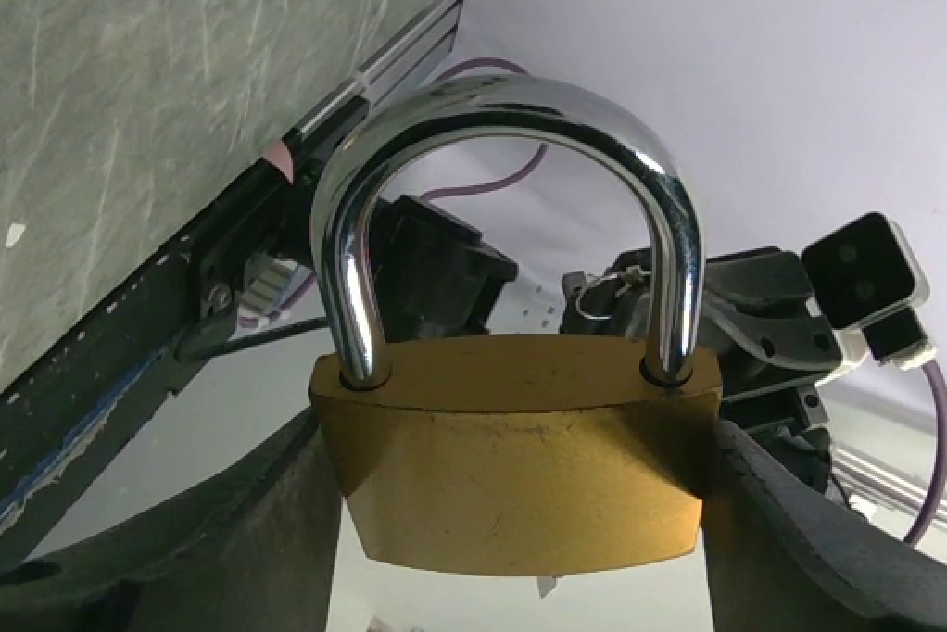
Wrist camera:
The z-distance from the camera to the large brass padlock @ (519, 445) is 117 millimetres.
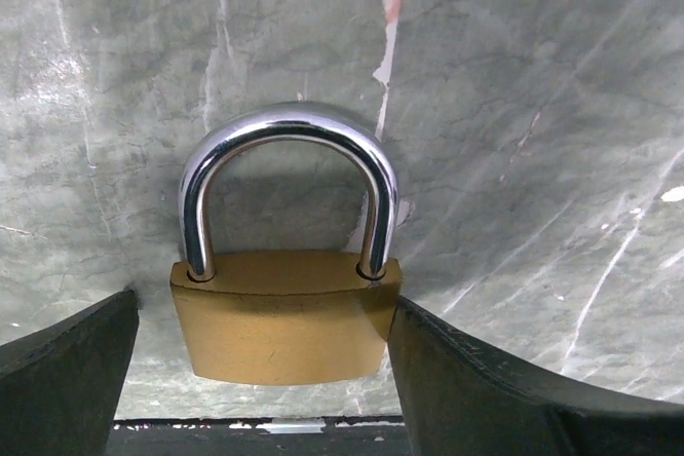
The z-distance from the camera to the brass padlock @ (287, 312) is 129 millimetres.
